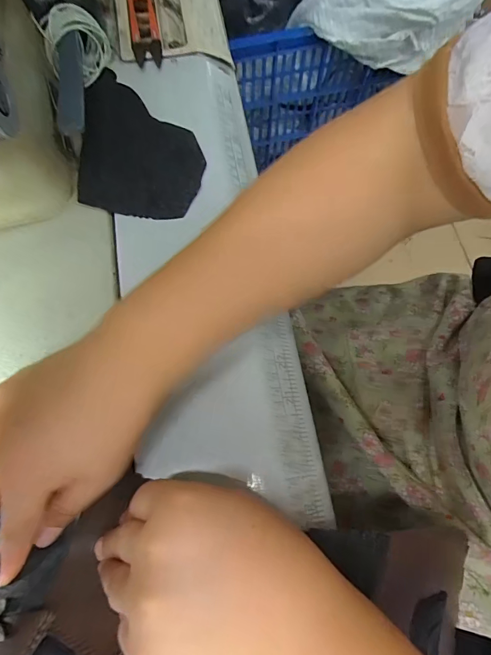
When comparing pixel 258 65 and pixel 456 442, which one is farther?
pixel 258 65

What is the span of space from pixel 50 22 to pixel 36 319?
23.6 cm

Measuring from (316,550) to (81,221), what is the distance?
27.7 cm

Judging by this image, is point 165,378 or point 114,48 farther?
point 114,48

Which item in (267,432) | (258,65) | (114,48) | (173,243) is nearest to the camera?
(267,432)

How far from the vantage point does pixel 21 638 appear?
8.75 inches

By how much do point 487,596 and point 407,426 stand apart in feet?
0.504

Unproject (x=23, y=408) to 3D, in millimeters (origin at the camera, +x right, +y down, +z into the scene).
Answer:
(-116, 43, 214)

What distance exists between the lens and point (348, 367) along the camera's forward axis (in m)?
0.435

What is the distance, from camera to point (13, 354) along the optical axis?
0.284 meters

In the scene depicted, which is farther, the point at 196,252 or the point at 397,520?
the point at 397,520

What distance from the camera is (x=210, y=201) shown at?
1.067 ft

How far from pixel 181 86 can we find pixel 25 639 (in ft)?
1.339

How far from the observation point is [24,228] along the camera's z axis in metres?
0.317

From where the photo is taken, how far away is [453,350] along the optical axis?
0.387 m

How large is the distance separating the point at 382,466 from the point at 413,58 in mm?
606

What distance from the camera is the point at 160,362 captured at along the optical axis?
220 millimetres

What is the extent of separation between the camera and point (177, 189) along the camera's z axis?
323 mm

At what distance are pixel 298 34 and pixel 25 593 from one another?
0.688 m

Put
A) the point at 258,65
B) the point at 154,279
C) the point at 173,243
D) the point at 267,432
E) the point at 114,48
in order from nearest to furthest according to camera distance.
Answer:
1. the point at 154,279
2. the point at 267,432
3. the point at 173,243
4. the point at 114,48
5. the point at 258,65

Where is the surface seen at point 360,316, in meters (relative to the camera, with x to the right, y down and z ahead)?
(0.127, -0.012, 0.450)

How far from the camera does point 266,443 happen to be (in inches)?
10.53

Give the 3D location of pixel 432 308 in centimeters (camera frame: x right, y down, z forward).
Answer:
(20.0, -2.1, 43.5)
